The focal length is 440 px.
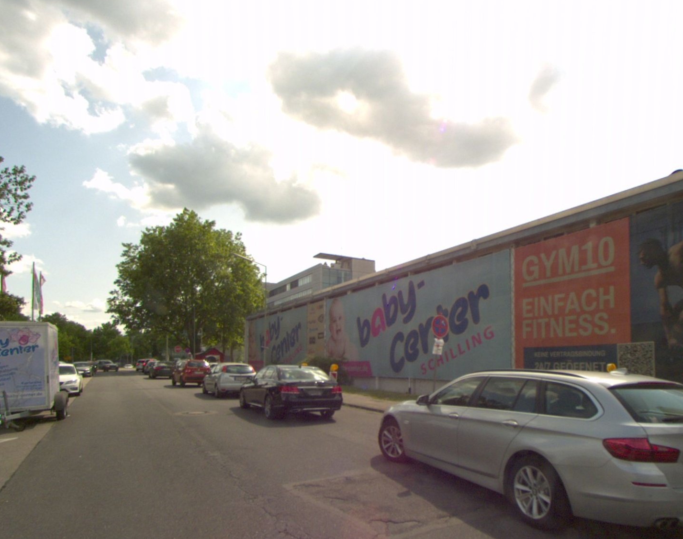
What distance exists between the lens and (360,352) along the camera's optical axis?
1104 inches

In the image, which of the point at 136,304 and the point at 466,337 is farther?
the point at 136,304

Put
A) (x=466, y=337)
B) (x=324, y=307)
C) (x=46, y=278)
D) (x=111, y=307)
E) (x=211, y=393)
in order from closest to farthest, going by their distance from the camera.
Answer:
(x=211, y=393) < (x=466, y=337) < (x=324, y=307) < (x=46, y=278) < (x=111, y=307)

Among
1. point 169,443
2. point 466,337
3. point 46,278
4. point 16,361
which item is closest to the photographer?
point 169,443

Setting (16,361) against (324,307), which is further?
(324,307)

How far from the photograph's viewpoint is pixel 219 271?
60.2 meters

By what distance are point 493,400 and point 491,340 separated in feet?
51.6

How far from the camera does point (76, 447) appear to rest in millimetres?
8346

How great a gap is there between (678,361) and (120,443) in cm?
1540

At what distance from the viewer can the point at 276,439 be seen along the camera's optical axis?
29.2 ft

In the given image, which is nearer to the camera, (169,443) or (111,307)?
(169,443)

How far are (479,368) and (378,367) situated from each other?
25.3 ft

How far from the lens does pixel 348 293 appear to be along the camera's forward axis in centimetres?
3233

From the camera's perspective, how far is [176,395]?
64.0ft

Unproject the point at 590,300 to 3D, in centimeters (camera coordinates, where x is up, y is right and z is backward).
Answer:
(-113, 916, -1535)

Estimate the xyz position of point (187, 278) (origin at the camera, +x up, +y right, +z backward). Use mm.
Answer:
(-1481, -18961, -56811)

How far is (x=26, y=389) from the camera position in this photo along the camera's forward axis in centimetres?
1048

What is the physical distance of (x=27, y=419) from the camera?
34.1 ft

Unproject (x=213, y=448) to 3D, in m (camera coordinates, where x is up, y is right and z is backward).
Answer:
(-3.37, -2.38, -7.90)

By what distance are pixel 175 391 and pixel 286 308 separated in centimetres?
2172

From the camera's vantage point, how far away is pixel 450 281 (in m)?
22.4

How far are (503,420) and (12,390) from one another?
36.5 feet

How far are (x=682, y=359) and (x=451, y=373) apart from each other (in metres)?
10.6
